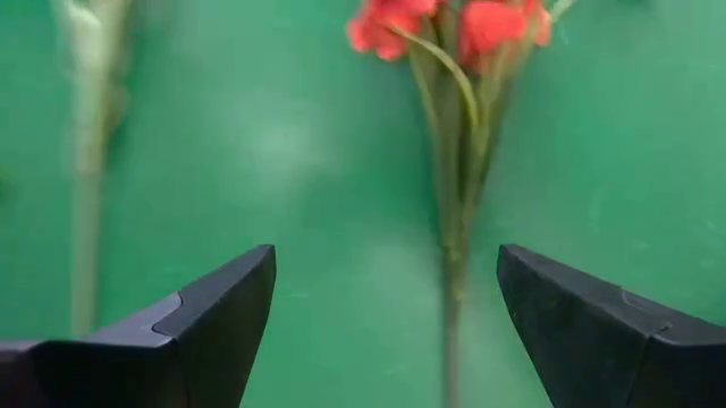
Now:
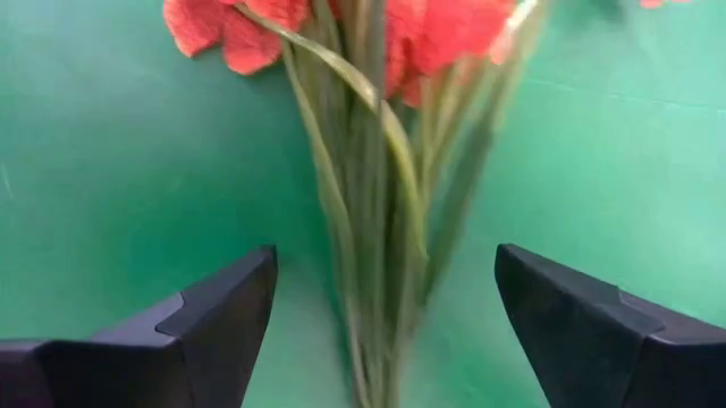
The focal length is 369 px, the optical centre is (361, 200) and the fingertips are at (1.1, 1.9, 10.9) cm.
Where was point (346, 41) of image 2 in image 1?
[440, 39]
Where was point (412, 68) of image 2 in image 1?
[475, 51]
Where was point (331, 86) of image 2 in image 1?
[436, 67]
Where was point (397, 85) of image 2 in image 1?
[467, 61]
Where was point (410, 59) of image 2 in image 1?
[474, 46]
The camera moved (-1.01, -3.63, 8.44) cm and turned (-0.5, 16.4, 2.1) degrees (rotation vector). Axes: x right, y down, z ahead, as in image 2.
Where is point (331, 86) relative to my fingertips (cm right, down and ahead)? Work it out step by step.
Match in image 1: (436, 67)
Lens distortion: small, but there's too little parallax to triangulate reliably
Depth ≈ 10.0 cm
Right of the camera = (x - centre x) · depth / focal length = (331 - 361) · 10.0 / 369 = -0.8 cm
Down from the camera = (y - centre y) · depth / focal length = (86 - 200) · 10.0 / 369 = -3.1 cm
Offset = (right, down, depth) - fingertips = (-0.8, -3.1, 10.0) - (1.1, 1.9, 10.9) = (-1.9, -5.0, -0.9) cm
Is that point where the fingertips would close? no
